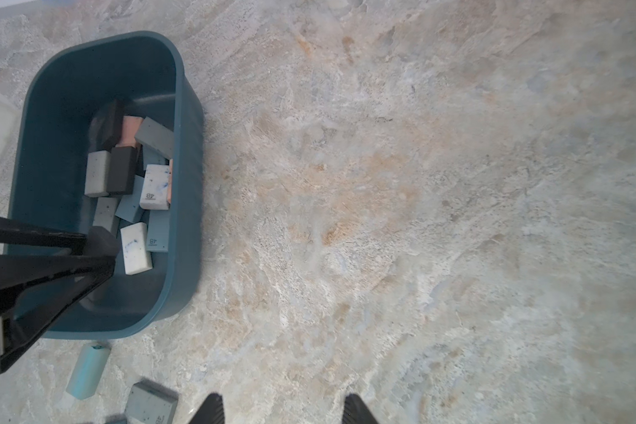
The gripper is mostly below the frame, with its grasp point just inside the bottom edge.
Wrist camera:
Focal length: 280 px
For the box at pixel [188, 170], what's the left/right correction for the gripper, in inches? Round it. 3 in to the left
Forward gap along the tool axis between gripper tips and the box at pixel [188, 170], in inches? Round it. 7 in
